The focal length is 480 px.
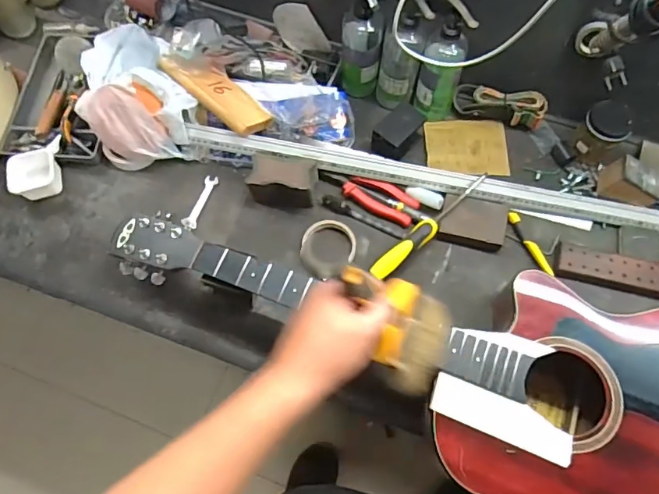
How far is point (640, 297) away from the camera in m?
0.721

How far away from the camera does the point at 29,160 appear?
2.657 ft

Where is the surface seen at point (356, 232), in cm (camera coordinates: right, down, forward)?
(4.5, -2.5, 79.0)

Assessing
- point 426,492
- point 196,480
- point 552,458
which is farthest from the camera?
point 426,492

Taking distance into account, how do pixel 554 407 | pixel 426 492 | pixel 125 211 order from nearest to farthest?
pixel 554 407 → pixel 125 211 → pixel 426 492

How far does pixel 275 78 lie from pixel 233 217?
26.2cm

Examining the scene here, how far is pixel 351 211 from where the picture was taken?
78.5 centimetres

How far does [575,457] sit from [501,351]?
140mm

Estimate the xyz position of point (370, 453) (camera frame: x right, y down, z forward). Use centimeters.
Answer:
(11.5, 58.4, 136.7)

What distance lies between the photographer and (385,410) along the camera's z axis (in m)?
1.365

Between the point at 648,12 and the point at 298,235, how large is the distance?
539 mm

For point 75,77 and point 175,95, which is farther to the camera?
point 75,77

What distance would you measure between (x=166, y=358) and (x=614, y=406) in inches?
49.55

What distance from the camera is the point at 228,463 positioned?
37.6 centimetres

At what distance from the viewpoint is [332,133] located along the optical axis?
0.822 meters

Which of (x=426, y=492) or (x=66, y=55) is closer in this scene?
(x=66, y=55)

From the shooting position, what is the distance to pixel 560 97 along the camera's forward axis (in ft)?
2.587

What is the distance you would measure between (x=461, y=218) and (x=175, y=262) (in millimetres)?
442

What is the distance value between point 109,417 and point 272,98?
46.35 inches

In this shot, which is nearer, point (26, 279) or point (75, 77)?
point (26, 279)

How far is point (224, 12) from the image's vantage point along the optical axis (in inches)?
33.94

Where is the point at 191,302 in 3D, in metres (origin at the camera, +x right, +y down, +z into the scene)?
(-0.217, 0.087, 0.758)

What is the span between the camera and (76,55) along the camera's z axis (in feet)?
2.871
